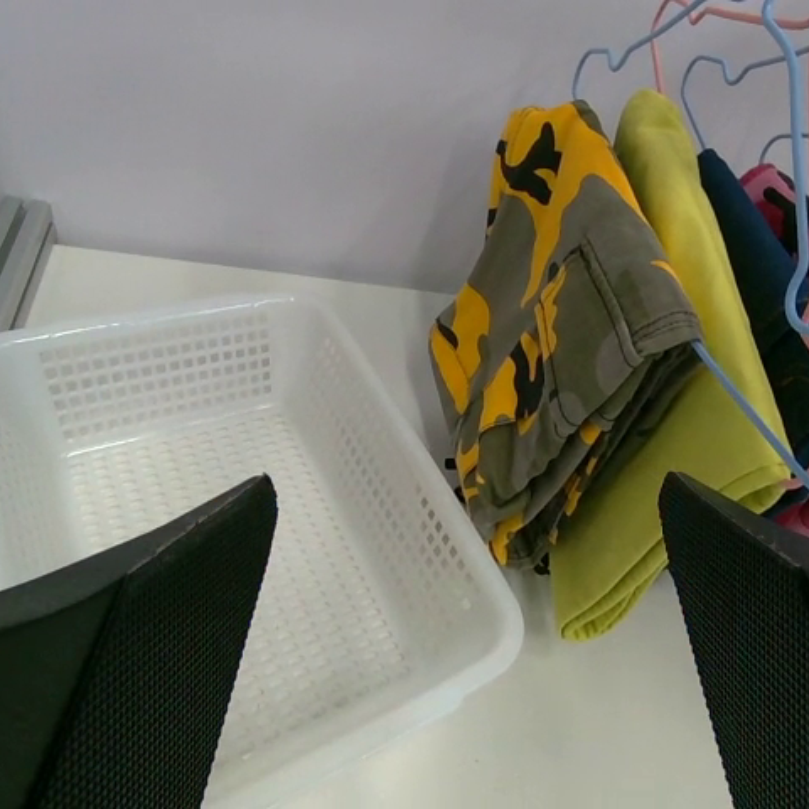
Question: If you want to line up with the white perforated basket @ <435, 558>, is it a left or a right move?
Answer: Left

Question: What's the camera's distance to the white perforated basket @ <435, 558> (centimeters)?
Answer: 45.0 centimeters

